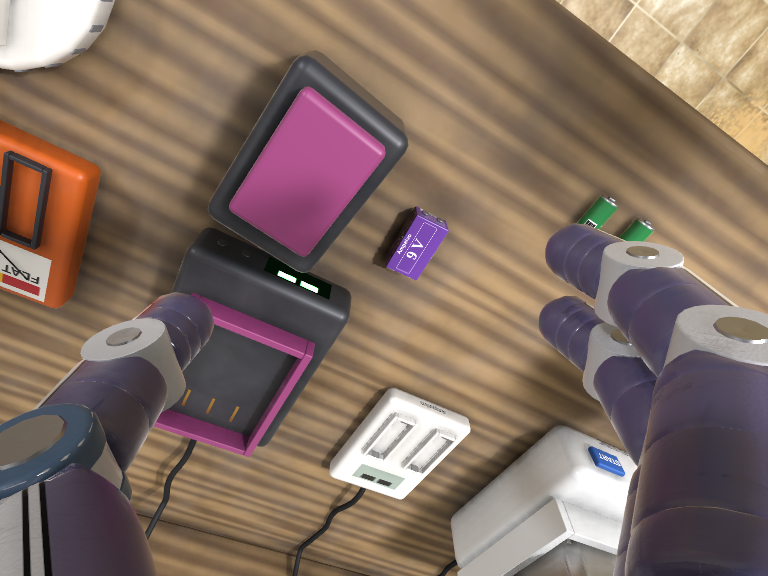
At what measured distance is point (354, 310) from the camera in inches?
13.94

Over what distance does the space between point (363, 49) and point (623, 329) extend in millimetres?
229

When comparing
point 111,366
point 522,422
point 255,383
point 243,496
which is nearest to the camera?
point 111,366

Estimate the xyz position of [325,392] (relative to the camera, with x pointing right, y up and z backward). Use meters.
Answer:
(-0.054, -0.097, -0.404)

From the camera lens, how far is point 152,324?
0.357 ft

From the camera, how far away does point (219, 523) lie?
51.9cm

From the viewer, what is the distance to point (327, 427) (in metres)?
0.429

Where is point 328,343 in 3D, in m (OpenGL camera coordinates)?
(-0.041, -0.041, -0.322)

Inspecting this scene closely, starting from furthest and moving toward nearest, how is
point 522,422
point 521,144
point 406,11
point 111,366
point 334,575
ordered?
1. point 334,575
2. point 522,422
3. point 521,144
4. point 406,11
5. point 111,366

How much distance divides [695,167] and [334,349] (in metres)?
0.299

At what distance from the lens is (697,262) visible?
333 millimetres

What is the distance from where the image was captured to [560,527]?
0.371 metres

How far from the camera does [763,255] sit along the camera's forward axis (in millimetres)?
330

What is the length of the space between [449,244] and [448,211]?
0.026 metres

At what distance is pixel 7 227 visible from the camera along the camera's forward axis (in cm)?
28.6

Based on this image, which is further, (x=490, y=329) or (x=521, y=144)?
(x=490, y=329)

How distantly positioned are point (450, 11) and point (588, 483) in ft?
1.253

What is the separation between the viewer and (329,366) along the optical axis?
386 mm

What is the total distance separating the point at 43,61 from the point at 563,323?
29.6 cm

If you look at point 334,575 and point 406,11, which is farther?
point 334,575

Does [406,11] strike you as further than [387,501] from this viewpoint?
No

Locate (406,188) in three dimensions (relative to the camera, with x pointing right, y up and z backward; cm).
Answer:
(1.6, 6.9, -29.9)

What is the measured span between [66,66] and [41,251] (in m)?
0.122
